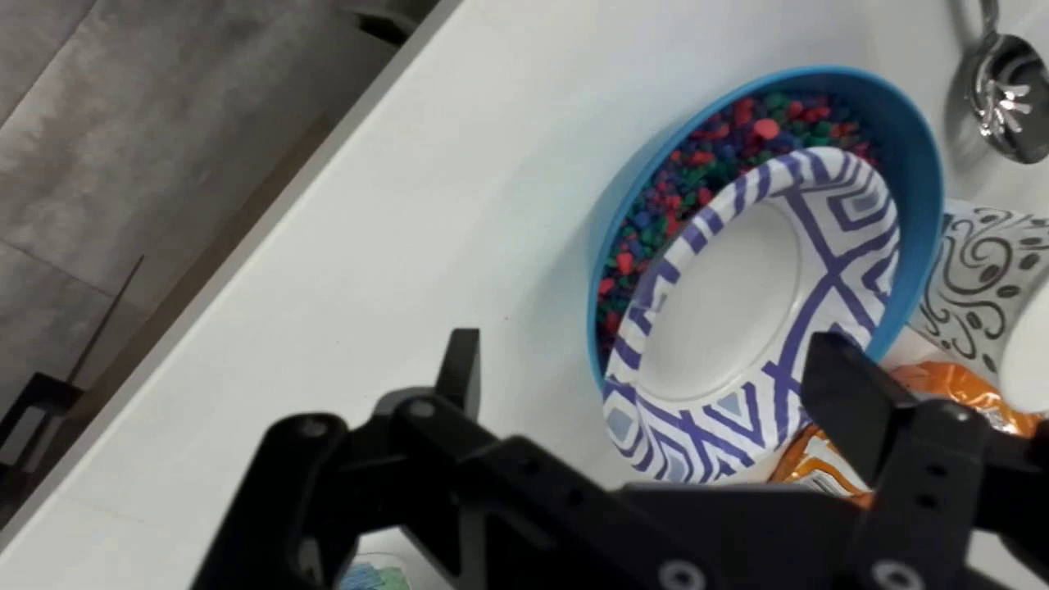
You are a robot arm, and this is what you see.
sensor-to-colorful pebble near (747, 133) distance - 9.6 inches
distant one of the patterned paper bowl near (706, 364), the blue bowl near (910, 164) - The patterned paper bowl
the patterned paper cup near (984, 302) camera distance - 10.2 inches
